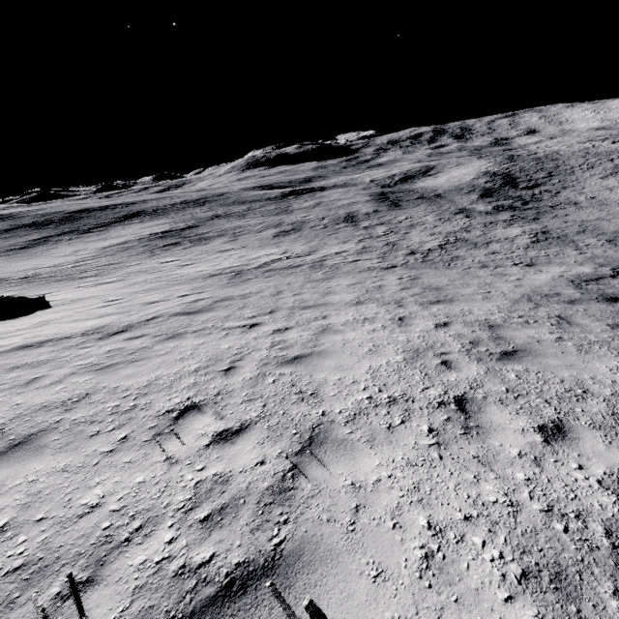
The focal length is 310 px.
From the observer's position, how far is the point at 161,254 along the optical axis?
27.9 metres

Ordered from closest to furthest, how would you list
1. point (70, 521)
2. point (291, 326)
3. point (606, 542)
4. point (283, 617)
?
point (283, 617) → point (606, 542) → point (70, 521) → point (291, 326)

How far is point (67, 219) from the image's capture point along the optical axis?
5700 cm

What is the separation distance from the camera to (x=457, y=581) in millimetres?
2268

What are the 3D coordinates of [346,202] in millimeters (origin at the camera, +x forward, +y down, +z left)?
(44188, -15258, -5316)

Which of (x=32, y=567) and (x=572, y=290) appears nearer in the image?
(x=32, y=567)

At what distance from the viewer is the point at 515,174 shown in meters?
46.9

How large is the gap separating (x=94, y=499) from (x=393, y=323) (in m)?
6.78

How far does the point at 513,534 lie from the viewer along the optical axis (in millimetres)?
2576

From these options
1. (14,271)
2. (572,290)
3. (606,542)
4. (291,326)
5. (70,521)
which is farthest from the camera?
(14,271)

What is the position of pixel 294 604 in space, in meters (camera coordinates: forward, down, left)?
(2.23, 2.12, 0.11)

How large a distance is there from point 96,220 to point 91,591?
65.8 m

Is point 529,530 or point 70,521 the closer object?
point 529,530

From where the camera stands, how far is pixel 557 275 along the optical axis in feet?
43.2

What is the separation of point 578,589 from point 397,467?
1528mm

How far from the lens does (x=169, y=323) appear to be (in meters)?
9.69

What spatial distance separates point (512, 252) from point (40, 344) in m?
21.7

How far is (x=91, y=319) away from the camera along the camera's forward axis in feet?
36.5

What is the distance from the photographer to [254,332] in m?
8.24

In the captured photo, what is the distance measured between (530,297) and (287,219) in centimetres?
3223

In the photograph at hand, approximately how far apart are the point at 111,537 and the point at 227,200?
6327cm

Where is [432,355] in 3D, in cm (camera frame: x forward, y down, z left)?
(609, 90, -243)

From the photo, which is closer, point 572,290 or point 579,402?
point 579,402
